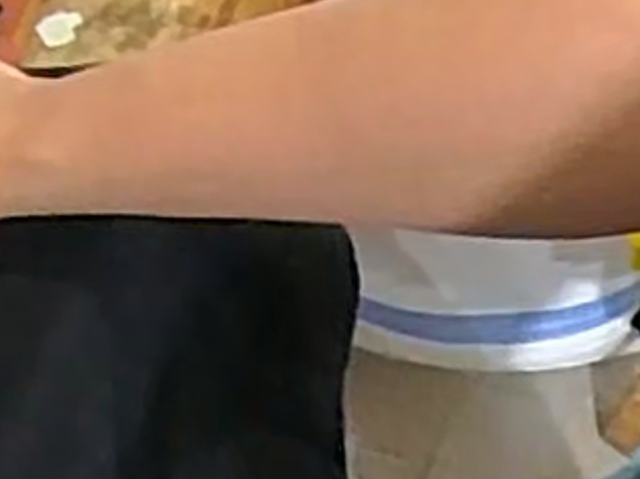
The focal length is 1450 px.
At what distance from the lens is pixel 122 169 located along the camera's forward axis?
0.411 metres

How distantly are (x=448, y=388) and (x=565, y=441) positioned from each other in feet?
0.402

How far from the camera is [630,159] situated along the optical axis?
13.80 inches

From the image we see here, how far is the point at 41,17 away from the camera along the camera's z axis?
682 millimetres

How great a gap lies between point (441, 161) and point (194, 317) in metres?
0.270

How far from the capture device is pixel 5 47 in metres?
0.668

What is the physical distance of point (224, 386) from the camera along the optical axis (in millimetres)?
636

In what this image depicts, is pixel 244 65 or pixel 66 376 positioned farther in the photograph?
pixel 66 376

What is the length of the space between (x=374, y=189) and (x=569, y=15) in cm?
7.5

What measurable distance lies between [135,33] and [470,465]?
0.796m

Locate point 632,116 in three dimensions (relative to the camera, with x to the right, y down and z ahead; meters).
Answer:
(0.073, -0.029, 0.344)

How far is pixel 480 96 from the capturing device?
35.4cm

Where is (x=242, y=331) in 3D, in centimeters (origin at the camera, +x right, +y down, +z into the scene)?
(-3.3, 4.0, 62.5)

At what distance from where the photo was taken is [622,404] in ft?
4.343

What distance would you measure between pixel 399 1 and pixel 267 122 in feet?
0.161

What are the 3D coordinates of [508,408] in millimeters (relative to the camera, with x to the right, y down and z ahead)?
(177, 159, 1384)

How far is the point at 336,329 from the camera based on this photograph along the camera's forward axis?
641 millimetres

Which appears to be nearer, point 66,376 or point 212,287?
point 66,376

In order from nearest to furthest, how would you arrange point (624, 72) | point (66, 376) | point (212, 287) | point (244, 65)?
1. point (624, 72)
2. point (244, 65)
3. point (66, 376)
4. point (212, 287)

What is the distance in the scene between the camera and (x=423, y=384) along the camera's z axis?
1.368m

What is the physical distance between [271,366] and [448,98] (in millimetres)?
303

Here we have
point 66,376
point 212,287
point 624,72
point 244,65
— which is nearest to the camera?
point 624,72
